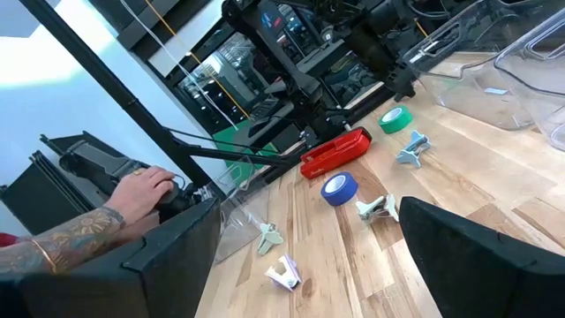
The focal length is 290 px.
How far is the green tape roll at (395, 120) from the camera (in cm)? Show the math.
Physical size: about 5.9 cm
Edge pixels: (382, 129), (408, 111)
Size in the image = sqrt((408 - 382)^2 + (129 - 111)^2) = 32 px
Distance = focal length * physical size / size in the image = 290 * 5.9 / 32 = 53.5 cm
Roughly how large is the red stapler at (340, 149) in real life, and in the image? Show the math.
Physical size: about 17.0 cm
Edge pixels: (300, 170), (369, 135)
Size in the image = sqrt((369 - 300)^2 + (170 - 135)^2) = 77 px
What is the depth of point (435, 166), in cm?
40.1
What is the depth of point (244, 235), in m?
0.626
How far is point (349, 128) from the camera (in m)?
0.730
